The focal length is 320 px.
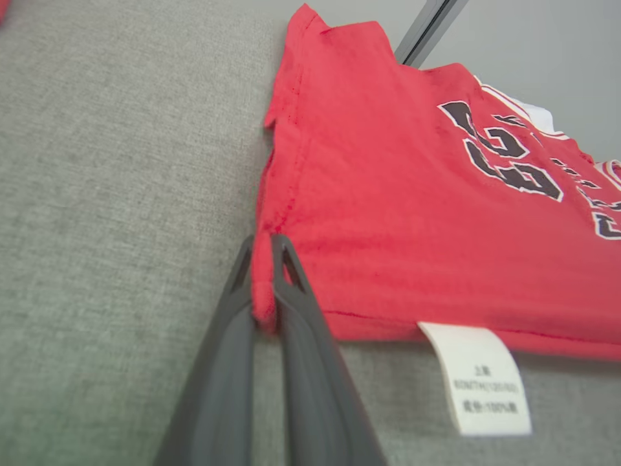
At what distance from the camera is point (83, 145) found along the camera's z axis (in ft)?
0.363

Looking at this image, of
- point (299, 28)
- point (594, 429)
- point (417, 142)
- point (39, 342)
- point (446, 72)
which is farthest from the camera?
point (446, 72)

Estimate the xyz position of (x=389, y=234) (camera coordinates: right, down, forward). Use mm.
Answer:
(35, 1, 145)

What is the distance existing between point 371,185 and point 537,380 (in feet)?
0.363

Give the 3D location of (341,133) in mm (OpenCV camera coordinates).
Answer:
(18, -57, 180)

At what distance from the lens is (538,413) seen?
136 mm

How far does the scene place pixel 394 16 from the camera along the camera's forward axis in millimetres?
590

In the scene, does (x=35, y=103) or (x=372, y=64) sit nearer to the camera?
(x=35, y=103)

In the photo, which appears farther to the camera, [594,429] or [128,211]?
[594,429]

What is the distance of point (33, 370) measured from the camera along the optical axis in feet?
0.237

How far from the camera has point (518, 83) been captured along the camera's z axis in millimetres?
692

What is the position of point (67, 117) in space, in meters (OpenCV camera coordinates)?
(-0.097, -0.046, 0.114)

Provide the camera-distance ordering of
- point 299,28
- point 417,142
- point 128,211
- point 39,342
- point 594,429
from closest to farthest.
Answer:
point 39,342 < point 128,211 < point 594,429 < point 417,142 < point 299,28

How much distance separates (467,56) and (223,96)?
0.670m

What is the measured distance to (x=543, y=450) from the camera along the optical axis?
0.128 m

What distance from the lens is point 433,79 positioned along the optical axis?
299mm

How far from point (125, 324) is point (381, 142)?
16.1cm

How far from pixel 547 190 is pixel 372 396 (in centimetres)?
21.0

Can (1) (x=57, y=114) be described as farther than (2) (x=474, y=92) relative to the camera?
No

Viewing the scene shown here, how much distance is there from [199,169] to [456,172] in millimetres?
159

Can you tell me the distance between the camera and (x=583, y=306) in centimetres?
16.0

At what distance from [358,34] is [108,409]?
30.2 cm

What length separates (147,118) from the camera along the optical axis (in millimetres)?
132
